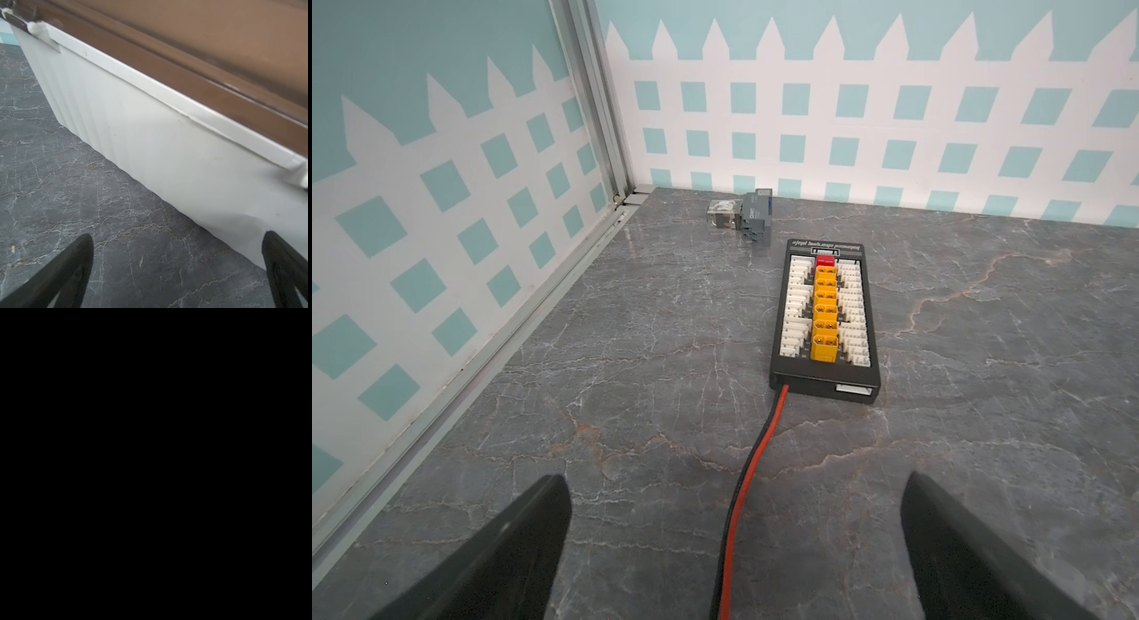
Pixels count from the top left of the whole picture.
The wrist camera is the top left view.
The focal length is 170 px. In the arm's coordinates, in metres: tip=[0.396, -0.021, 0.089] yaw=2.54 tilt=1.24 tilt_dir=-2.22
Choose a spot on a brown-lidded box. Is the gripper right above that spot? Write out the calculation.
Brown-lidded box: pixel (173, 160)
Going straight down, the gripper lands at: (162, 277)
Offset right in the picture ≈ -0.004 m
Offset up in the picture ≈ 0.050 m
Picture right, in the arm's axes = (cos(yaw), sin(yaw)) = (cos(2.54), sin(2.54)) = (-0.824, 0.566)
Picture up, in the arm's axes = (-sin(yaw), cos(yaw)) = (-0.566, -0.824)
Move = offset right * picture right + offset up * picture up = -0.004 * (-0.824, 0.566) + 0.050 * (-0.566, -0.824) = (-0.025, -0.043) m
Target = tip + move = (0.396, -0.021) + (-0.025, -0.043) = (0.371, -0.064) m
Distance to move = sqrt((-0.025)^2 + (-0.043)^2) = 0.050 m
Lined up (within 0.02 m)? 0.050 >= 0.02, so no
